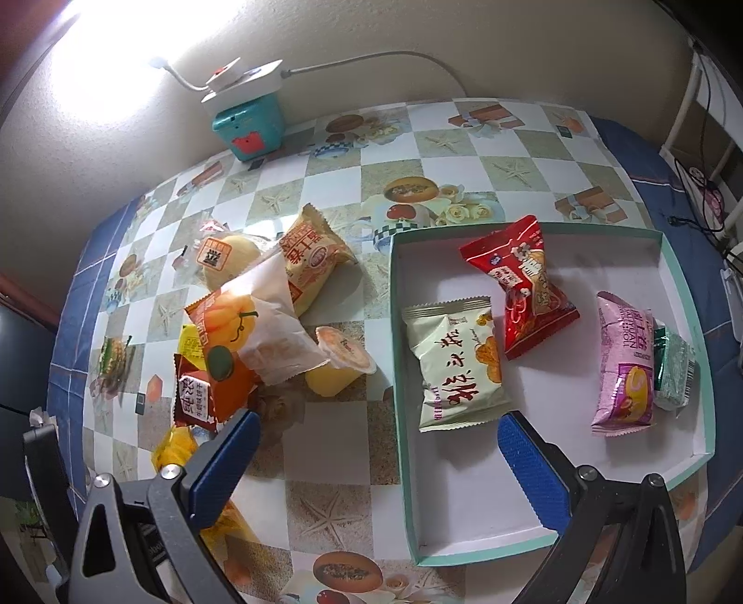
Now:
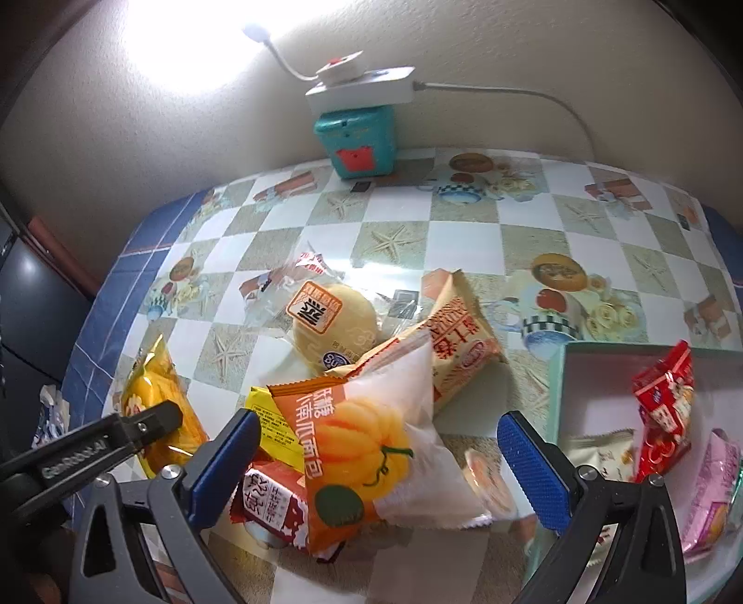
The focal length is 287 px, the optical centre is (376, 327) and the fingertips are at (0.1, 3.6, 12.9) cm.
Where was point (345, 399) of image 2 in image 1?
[221, 294]
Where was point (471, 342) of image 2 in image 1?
[315, 248]
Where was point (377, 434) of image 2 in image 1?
[236, 307]
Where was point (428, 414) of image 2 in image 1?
[281, 298]
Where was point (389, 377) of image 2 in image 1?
[248, 275]
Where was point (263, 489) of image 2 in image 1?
[191, 388]
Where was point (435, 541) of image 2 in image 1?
[323, 415]
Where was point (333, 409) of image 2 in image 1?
[214, 301]
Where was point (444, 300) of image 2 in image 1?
[294, 225]
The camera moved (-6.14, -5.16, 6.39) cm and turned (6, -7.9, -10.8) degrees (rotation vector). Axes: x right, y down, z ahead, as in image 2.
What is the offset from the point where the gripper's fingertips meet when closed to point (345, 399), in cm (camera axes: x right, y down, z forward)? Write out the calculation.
Same point in image 1: (221, 294)
Lens distortion: too large to triangulate
Depth by eye ≈ 11.8 cm
Right of the camera = (x - centre x) × depth / focal length = (345 - 376) × 11.8 / 287 = -1.3 cm
Down from the camera = (y - centre y) × depth / focal length = (399 - 327) × 11.8 / 287 = 3.0 cm
From the fingertips = (right, down, depth) - fingertips = (-1.3, 3.0, 11.8) - (0.1, 3.6, 12.9) = (-1.4, -0.6, -1.1) cm
Between the fingers? yes
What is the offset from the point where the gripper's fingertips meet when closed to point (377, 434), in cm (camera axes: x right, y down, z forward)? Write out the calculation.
Same point in image 1: (236, 307)
Lens distortion: too large to triangulate
Depth by eye ≈ 10.8 cm
Right of the camera ≈ 0.0 cm
Down from the camera ≈ 4.2 cm
From the fingertips = (right, down, depth) - fingertips = (0.0, 4.2, 10.8) - (0.1, 3.6, 12.9) = (-0.1, 0.6, -2.1) cm
Between the fingers? yes
